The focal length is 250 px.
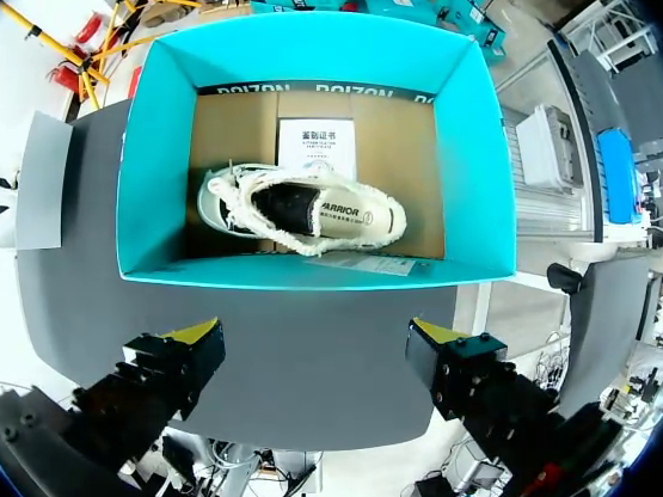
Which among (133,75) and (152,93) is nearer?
(152,93)

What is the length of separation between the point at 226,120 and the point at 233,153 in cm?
5.9

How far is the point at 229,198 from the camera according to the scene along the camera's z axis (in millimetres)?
258

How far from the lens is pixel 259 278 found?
0.677 ft

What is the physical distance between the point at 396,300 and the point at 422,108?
0.30 m

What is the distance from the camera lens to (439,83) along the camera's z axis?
283 mm

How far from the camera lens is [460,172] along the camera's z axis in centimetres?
29.6

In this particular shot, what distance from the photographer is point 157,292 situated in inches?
13.19

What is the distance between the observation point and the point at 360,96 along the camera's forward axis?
33.1 centimetres

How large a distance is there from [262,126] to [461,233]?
0.32 metres

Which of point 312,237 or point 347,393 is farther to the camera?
point 347,393

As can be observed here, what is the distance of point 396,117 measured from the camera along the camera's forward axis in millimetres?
336

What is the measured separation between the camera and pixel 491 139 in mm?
222

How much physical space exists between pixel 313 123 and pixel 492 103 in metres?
0.25

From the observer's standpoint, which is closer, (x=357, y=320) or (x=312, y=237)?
(x=312, y=237)

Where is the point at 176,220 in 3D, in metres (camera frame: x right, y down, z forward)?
(-0.211, -0.037, 0.295)

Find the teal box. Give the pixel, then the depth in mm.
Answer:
[317, 270], 239 mm

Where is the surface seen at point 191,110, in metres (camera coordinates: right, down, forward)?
(-0.215, -0.213, 0.303)
